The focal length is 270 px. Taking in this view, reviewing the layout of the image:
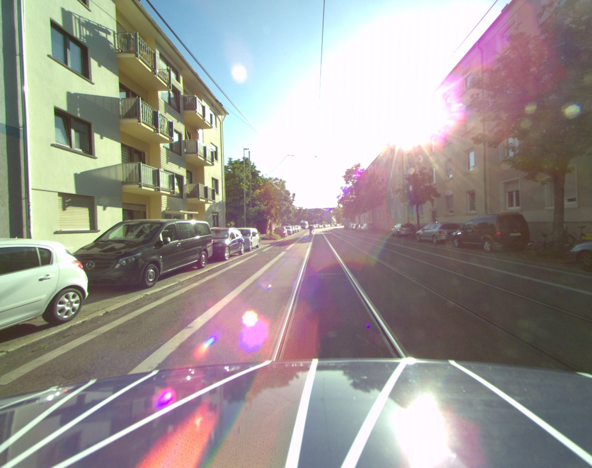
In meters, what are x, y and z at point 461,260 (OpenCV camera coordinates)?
(7.12, 1.12, 10.87)

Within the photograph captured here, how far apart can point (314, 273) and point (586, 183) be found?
41.0 ft

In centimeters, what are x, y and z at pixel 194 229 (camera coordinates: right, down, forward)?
(-369, -18, 1009)

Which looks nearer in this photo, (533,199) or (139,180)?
(139,180)

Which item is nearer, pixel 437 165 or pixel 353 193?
pixel 437 165

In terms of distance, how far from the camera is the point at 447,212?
23.2 m

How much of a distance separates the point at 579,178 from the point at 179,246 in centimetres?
1672

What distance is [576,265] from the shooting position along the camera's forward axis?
24.7 ft

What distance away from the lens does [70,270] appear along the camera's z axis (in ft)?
16.9

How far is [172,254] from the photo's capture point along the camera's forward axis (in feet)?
28.0

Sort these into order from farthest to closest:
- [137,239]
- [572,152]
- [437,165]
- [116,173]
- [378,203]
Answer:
[378,203]
[437,165]
[116,173]
[572,152]
[137,239]

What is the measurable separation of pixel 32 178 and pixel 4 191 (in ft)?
3.27

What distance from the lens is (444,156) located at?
23.1 m

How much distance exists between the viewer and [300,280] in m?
8.23

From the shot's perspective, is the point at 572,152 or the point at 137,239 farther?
the point at 572,152

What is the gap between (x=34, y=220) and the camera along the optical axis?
838 centimetres

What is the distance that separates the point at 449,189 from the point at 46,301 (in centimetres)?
2560

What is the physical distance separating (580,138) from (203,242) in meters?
13.6

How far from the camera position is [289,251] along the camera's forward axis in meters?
16.9

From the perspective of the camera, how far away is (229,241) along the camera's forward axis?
13.5m

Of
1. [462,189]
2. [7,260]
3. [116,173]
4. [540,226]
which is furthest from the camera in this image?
[462,189]

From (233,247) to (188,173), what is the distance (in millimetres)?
8281

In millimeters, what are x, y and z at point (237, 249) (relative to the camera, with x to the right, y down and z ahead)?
(-3004, 816, 14333)
